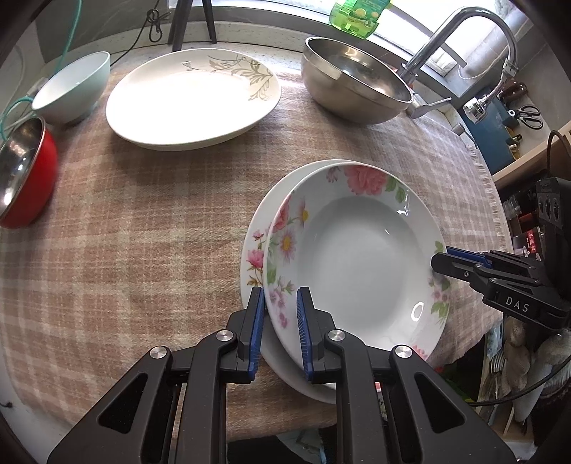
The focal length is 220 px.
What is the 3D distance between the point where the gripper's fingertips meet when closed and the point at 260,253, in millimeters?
29

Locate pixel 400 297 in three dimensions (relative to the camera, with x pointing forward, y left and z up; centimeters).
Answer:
(17.0, -10.6, -5.4)

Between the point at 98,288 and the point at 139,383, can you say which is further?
the point at 98,288

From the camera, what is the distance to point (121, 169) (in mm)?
149

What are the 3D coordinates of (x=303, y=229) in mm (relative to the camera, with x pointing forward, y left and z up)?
(149, -15, 6)

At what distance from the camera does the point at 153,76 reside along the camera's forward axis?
17.3 centimetres

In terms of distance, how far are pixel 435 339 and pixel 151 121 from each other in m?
0.330

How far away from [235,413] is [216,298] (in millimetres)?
94

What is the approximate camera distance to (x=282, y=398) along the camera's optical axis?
137 mm

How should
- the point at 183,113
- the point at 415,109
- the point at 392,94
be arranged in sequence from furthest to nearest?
the point at 415,109, the point at 392,94, the point at 183,113

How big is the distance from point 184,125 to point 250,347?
199mm

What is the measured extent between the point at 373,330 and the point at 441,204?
0.722 feet

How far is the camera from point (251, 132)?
194 mm

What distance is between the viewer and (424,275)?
172mm

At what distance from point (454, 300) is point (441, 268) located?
0.115 m

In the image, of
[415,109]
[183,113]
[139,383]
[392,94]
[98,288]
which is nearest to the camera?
[139,383]

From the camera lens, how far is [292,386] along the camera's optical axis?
0.114m

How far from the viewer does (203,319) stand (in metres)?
0.141

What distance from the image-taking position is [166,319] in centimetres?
13.3

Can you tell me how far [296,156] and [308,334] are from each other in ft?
0.534

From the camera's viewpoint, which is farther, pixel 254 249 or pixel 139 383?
pixel 254 249

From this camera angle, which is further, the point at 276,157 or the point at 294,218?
the point at 276,157

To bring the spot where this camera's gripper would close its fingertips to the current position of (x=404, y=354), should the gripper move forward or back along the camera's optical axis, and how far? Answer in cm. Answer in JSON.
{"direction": "back", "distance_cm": 6.9}

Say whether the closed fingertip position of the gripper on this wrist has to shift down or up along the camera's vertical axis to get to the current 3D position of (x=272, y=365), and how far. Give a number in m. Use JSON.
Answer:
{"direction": "down", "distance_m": 0.041}

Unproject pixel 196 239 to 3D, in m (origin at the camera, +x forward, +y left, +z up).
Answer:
(0.155, 0.064, -0.002)

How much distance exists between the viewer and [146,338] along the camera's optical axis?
125 millimetres

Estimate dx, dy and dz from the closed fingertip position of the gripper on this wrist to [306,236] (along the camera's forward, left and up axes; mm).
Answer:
(21, -17, 36)
